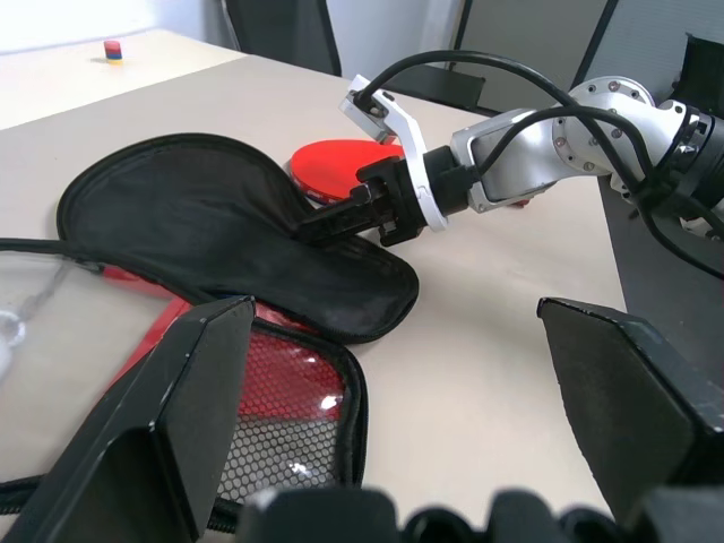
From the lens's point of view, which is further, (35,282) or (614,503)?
(35,282)

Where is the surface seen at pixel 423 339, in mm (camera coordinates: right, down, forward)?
(41, 42, 294)

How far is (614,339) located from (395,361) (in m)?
0.205

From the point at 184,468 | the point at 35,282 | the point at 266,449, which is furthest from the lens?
the point at 35,282

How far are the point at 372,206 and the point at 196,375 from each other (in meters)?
0.243

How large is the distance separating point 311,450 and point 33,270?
0.214 m

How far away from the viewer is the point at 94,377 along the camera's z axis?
0.751 feet

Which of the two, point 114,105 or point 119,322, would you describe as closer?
point 119,322

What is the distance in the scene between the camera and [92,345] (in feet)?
0.800

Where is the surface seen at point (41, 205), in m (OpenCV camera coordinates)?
(-0.243, -0.053, 0.335)

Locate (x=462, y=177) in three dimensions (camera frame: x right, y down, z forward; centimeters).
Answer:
(6.3, -6.2, 28.2)

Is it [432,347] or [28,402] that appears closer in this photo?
[28,402]

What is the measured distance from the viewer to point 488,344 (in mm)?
302

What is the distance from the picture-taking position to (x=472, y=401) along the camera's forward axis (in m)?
0.261

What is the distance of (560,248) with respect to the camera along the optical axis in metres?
0.420

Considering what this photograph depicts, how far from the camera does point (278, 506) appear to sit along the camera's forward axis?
0.050 m

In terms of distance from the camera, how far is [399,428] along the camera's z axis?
0.237 metres

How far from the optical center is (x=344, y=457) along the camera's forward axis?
0.211 meters

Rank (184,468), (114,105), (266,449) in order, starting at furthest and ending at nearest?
(114,105) > (266,449) > (184,468)

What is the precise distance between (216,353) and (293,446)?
0.500ft

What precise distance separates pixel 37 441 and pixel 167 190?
214 mm

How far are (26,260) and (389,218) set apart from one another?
0.783 ft

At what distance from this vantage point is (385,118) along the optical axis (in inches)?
11.29
